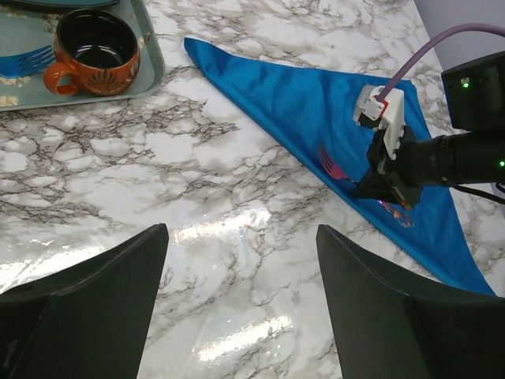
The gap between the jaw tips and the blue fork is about 13 inches.
